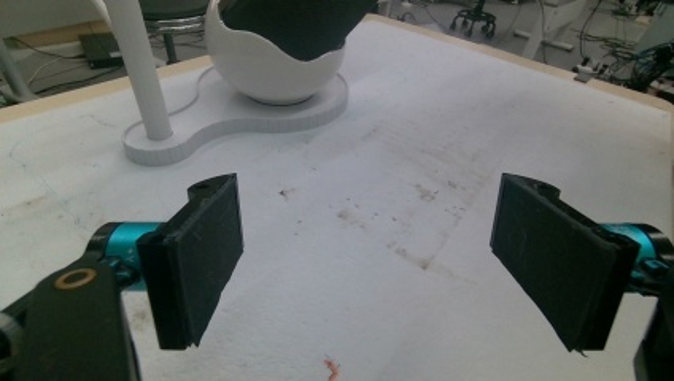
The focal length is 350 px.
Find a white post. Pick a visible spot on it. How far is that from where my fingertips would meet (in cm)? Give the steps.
Where the fingertips would meet: pixel (366, 213), depth ≈ 11.4 cm
White post: pixel (129, 30), depth ≈ 23.7 cm
Ahead = object depth - fingertip depth = 23.7 - 11.4 = 12.3 cm
Right of the fingertips ≈ -15.3 cm
Down from the fingertips ≈ -11.8 cm
Straight-line distance = sqrt(ahead^2 + right^2 + down^2) = sqrt(12.3^2 + (-15.3)^2 + (-11.8)^2) = 22.9 cm
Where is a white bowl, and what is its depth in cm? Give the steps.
Pixel: (278, 80)
Opposite edges: (206, 38), (325, 84)
Span in the image = sqrt((325 - 206)^2 + (84 - 38)^2) = 128 px
Actual span ≈ 11.6 cm
Depth = focal length * actual span / span in the image = 350 * 11.6 / 128 = 31.7 cm
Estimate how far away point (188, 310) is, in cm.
7.5
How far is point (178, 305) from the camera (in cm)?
7.3
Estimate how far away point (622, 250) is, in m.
0.066
